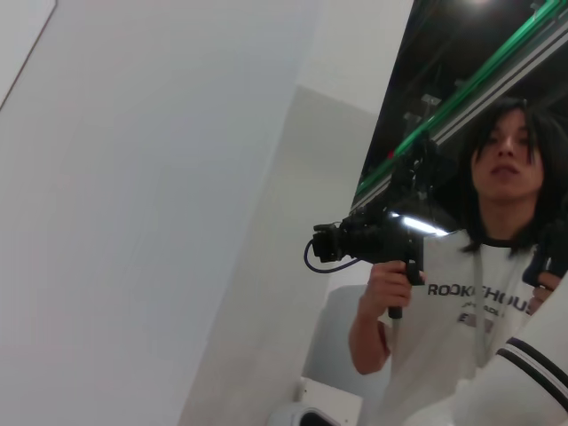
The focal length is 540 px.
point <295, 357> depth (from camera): 67.2 inches
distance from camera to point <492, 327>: 39.9 inches
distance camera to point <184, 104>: 32.1 inches
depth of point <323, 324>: 121.3 inches
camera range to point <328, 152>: 75.2 inches
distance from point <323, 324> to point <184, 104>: 95.7 inches
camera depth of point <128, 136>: 30.9 inches
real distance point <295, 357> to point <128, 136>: 43.8 inches
